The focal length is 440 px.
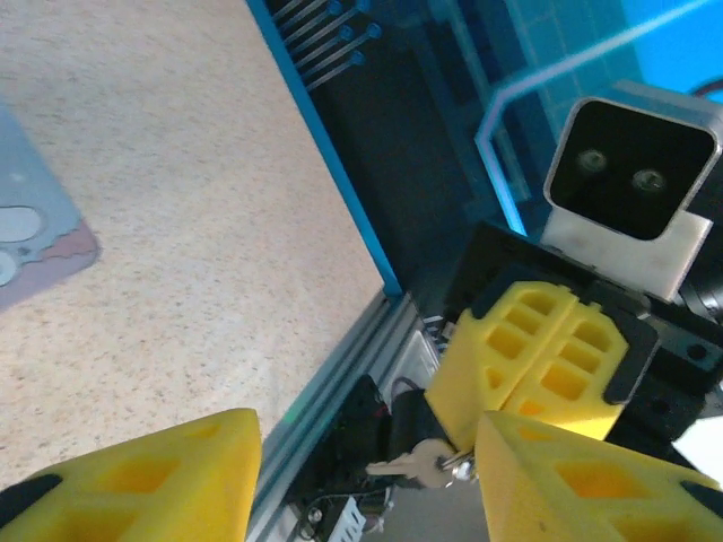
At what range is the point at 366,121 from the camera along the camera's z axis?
66.9 cm

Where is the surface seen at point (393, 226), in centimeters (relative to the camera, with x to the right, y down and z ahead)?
(5.3, -7.2, 72.3)

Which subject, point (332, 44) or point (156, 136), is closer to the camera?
point (156, 136)

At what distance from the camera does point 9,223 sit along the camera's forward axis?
0.23 metres

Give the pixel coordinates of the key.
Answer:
(419, 463)

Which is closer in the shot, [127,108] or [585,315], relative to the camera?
[585,315]

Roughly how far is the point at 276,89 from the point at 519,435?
60.9cm

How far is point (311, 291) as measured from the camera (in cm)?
54.2

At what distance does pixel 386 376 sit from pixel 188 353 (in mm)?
324

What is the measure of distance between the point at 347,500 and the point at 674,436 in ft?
1.33

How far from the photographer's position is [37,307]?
0.963 ft

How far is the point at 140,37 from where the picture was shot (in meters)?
0.43

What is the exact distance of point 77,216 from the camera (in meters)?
0.26

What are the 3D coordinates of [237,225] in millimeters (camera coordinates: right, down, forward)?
(-132, -48, 470)

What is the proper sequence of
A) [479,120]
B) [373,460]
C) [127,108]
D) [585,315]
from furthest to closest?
[479,120], [373,460], [127,108], [585,315]

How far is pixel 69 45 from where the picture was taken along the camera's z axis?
363 millimetres

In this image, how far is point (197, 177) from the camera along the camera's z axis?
1.444 ft

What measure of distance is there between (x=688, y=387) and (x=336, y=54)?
0.63 meters
